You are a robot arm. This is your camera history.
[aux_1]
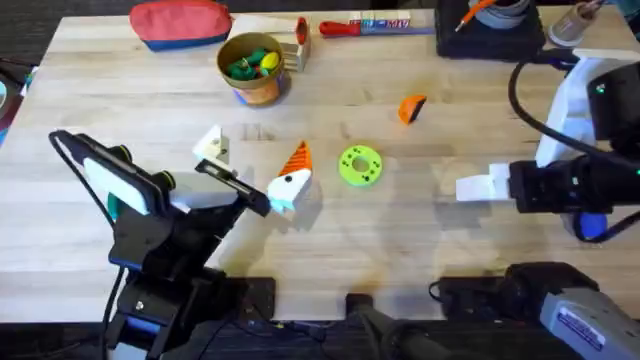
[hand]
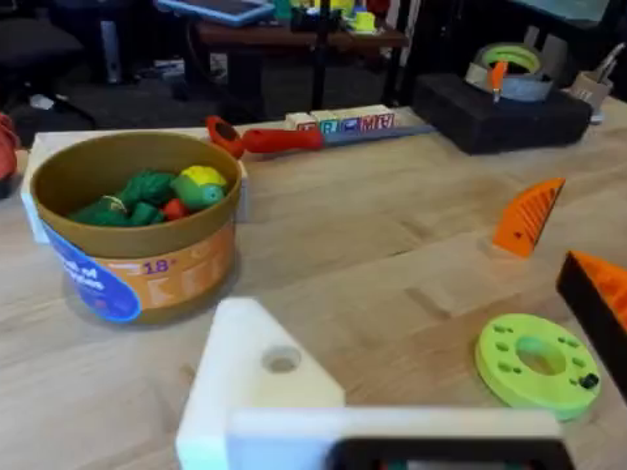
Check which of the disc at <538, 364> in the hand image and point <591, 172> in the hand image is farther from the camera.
It would be point <591, 172> in the hand image.
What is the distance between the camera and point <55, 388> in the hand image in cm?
Roughly 31.8 cm.
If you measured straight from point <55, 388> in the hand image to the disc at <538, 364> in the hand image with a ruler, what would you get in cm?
My estimate is 34.5 cm.
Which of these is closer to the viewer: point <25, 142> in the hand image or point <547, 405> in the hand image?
point <547, 405> in the hand image
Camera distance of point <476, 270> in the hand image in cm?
Its depth is about 45.2 cm.
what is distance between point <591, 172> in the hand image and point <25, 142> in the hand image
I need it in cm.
About 238.5 cm apart.
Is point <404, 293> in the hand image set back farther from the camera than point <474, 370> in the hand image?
Yes.
